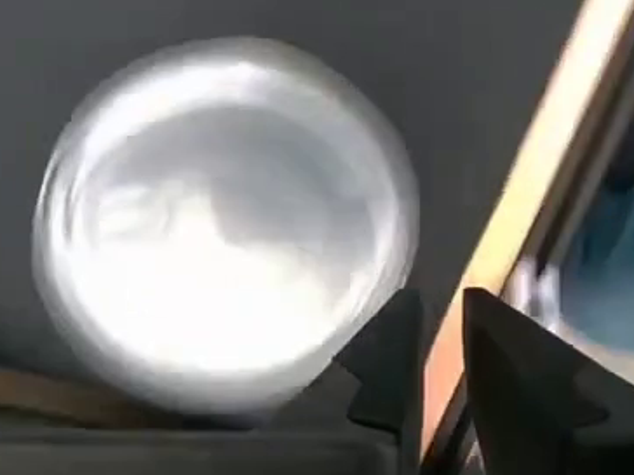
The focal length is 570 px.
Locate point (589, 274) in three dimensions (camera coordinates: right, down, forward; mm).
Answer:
(259, 35, 512)

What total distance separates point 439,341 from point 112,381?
0.131 metres

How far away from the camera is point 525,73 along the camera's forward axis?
0.662ft

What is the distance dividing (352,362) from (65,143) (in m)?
0.158

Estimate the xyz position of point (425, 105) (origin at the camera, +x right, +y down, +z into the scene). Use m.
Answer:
(0.040, -0.049, 0.203)

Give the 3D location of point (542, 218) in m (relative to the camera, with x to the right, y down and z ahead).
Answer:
(0.093, -0.008, 0.223)

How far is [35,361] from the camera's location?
8.77 inches

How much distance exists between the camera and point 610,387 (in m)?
0.063

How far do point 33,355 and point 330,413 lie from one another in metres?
0.193

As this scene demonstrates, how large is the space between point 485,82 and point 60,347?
186mm

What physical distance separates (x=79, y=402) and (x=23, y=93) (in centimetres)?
11.3

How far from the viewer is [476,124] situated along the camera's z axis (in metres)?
0.207

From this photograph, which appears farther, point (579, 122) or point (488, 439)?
point (579, 122)

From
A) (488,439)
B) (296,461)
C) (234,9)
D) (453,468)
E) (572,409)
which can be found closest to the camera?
(296,461)

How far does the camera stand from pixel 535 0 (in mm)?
193

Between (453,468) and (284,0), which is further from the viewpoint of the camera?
(453,468)

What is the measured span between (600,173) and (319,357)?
0.136 metres

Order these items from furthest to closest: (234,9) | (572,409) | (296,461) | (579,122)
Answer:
(579,122) > (234,9) > (572,409) > (296,461)

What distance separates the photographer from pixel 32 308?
0.216 metres

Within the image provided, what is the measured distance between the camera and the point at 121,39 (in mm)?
188

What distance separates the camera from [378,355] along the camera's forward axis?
75 millimetres

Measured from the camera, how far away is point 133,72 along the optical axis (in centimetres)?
19.2
